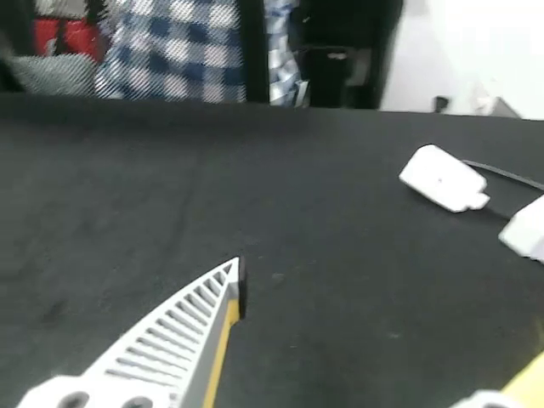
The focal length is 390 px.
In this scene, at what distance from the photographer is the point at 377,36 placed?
1357mm

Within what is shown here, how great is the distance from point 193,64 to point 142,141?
182 mm

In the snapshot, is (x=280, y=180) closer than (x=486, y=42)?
Yes

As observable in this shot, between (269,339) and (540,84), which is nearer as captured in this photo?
(269,339)

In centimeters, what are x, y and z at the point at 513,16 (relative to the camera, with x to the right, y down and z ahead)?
(68.0, -49.8, 104.3)

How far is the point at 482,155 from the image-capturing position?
1.072 ft

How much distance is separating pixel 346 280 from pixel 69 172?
0.221 m

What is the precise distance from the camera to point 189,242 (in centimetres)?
24.6

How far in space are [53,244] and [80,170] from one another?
77mm

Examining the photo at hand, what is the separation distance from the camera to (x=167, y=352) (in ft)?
0.295

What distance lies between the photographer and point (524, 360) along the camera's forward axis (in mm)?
191

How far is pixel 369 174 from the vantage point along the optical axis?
303 millimetres

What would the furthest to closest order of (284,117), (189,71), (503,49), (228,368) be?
(503,49) → (189,71) → (284,117) → (228,368)

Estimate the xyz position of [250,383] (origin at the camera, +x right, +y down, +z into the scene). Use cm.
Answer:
(-0.6, 8.5, 18.1)

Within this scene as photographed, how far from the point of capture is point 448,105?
1.371 m

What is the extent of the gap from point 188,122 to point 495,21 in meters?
1.155

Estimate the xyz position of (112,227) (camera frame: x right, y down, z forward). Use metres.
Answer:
(-0.099, 0.018, 0.256)

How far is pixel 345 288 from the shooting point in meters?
0.222

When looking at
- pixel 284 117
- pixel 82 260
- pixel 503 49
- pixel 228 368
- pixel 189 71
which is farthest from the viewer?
pixel 503 49

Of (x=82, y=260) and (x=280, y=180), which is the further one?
(x=280, y=180)

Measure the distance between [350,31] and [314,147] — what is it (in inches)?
46.20

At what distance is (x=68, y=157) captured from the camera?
1.027ft

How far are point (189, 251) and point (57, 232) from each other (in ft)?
0.292
